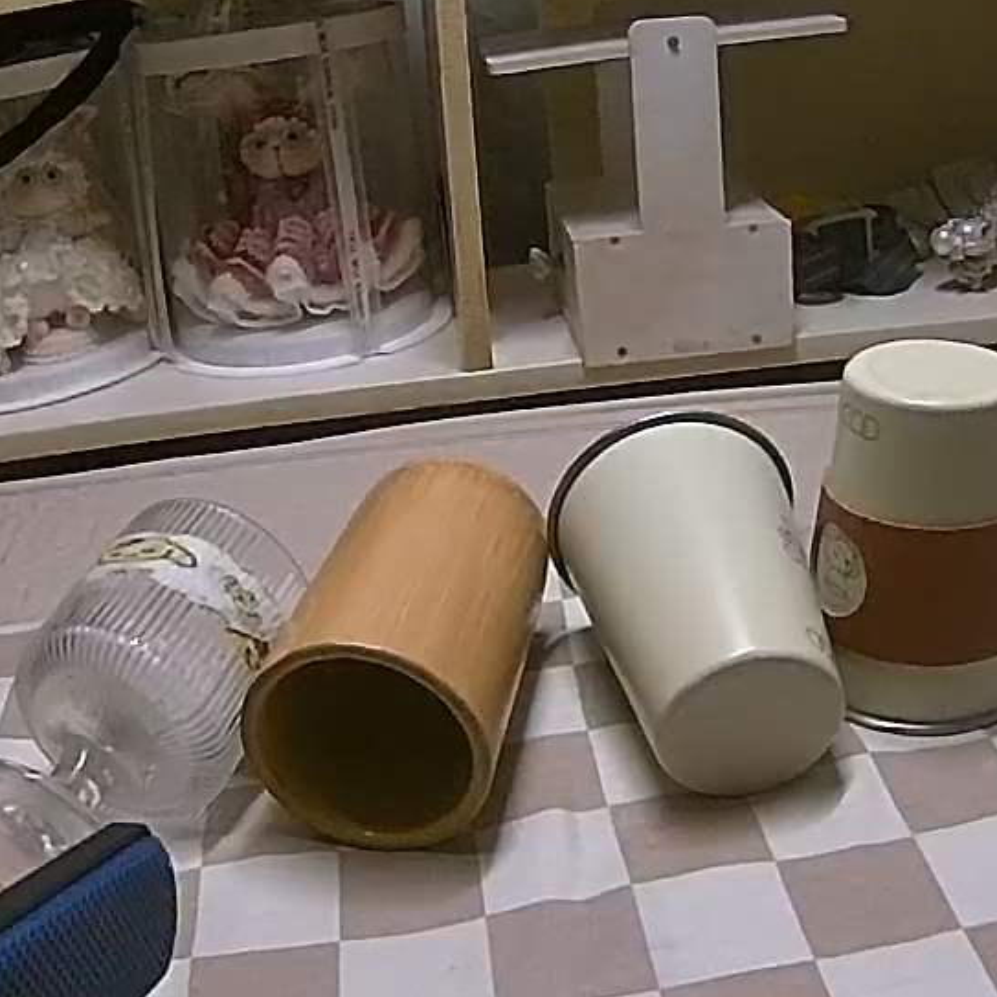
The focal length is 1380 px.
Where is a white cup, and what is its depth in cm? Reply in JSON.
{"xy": [676, 540], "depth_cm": 41.2}
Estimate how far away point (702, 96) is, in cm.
76.1
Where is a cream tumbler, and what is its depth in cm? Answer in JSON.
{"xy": [929, 498], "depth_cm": 39.7}
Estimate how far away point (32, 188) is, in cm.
81.3
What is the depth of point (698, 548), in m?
0.407
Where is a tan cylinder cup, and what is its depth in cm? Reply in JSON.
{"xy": [410, 573], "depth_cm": 39.3}
